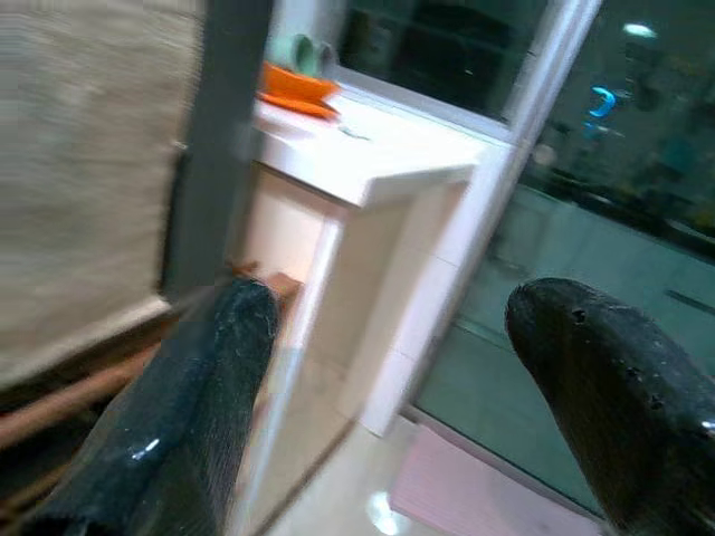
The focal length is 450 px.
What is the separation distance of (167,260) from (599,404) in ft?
1.166

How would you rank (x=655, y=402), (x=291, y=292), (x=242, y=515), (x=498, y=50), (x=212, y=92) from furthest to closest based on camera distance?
(x=498, y=50) → (x=242, y=515) → (x=291, y=292) → (x=212, y=92) → (x=655, y=402)

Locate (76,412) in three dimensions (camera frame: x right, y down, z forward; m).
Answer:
(-0.211, 0.114, 0.336)

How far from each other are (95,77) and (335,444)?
3.345 ft

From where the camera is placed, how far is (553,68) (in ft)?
2.924

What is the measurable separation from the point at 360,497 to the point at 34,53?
1028 millimetres

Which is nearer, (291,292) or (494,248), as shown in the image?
(291,292)

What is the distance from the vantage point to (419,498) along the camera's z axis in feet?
3.443

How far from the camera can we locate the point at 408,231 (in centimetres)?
80.5

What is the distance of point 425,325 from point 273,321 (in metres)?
0.991

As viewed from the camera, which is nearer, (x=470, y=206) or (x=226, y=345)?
(x=226, y=345)

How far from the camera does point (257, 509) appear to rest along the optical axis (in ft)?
2.566

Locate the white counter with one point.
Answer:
(370,150)

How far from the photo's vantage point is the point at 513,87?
925 millimetres

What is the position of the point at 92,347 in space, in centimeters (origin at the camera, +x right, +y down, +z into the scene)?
(-19.5, 6.4, 32.9)

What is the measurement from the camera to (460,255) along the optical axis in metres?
1.002

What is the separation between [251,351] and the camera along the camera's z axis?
0.085 m

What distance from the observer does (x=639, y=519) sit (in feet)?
0.213
